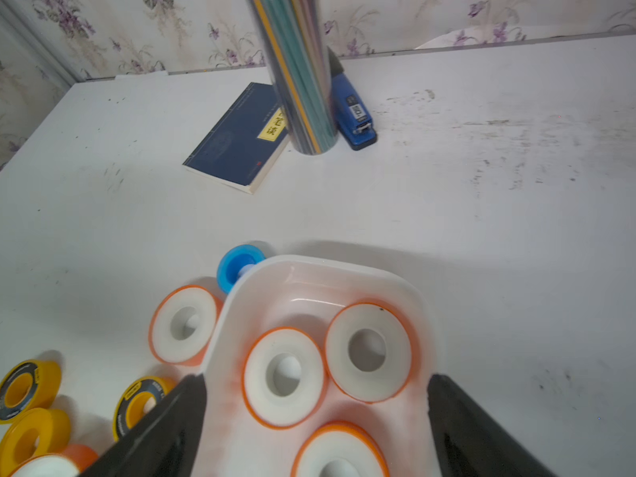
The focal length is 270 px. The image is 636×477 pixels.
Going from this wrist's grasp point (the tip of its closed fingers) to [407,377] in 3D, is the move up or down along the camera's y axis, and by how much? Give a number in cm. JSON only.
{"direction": "down", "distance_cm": 4.7}

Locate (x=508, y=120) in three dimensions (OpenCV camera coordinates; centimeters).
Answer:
(23.5, -13.5, 33.6)

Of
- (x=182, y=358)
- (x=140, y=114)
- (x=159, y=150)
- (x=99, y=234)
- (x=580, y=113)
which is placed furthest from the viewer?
(x=140, y=114)

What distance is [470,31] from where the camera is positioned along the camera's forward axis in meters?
0.437

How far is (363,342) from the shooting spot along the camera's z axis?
0.229 m

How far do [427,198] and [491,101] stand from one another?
0.559ft

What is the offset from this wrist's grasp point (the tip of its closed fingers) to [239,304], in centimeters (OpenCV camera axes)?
(-6.2, 0.0, 12.3)

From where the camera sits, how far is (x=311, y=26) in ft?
0.808

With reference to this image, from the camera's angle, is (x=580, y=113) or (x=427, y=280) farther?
(x=580, y=113)

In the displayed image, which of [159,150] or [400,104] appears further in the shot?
[159,150]

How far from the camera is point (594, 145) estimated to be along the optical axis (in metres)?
0.301

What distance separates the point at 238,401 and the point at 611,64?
571 millimetres

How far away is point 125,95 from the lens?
1.727 feet

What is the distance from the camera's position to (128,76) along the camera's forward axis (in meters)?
0.584

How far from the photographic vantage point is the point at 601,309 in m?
0.229

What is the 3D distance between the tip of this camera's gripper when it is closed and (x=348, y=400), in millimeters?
151

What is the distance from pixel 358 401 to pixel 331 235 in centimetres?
15.3

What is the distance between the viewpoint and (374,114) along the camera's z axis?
0.380 m

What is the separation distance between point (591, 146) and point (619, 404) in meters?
0.242

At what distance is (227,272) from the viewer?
0.281 meters

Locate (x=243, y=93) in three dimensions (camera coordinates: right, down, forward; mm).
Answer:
(-125, -226, 442)

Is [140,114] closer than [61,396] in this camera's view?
No

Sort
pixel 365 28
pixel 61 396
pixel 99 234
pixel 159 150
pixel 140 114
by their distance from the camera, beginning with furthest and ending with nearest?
pixel 140 114, pixel 365 28, pixel 159 150, pixel 99 234, pixel 61 396

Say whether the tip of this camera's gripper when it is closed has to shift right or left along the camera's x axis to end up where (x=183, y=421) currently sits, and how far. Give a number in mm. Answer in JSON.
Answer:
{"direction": "left", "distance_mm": 39}

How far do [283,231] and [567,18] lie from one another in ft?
1.692

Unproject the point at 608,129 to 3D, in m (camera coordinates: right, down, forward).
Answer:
(0.324, -0.113, 0.307)

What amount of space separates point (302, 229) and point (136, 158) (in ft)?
1.050
